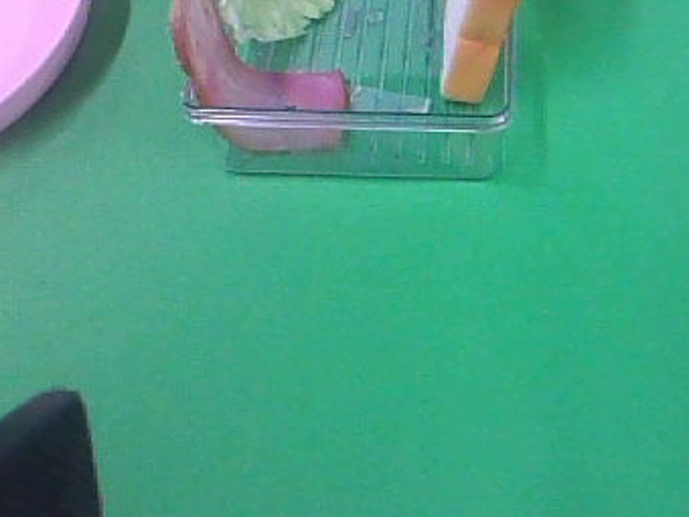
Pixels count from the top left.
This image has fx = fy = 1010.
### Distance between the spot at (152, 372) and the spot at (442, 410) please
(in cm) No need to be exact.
11

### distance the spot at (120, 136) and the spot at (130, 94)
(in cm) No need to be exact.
2

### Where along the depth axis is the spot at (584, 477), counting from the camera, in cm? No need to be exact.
36

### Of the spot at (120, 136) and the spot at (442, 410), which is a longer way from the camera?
spot at (120, 136)

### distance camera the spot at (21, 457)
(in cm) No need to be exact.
11

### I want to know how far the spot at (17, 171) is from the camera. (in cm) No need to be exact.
45

